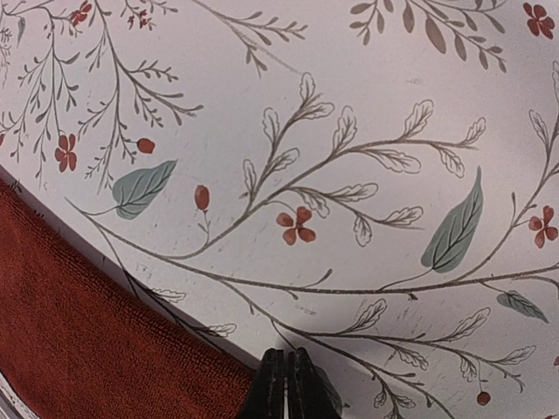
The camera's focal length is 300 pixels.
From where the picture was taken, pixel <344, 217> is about 88 millimeters away.
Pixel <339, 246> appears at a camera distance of 89 millimeters.
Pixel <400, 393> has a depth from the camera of 87 millimeters.
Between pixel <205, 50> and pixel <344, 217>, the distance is 75 millimeters.
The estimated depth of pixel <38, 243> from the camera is 114 millimeters.
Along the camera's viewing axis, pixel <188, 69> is 96 millimeters out.
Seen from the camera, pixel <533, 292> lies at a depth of 76 millimeters.
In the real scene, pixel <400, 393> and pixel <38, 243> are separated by 173 millimeters, point to point.
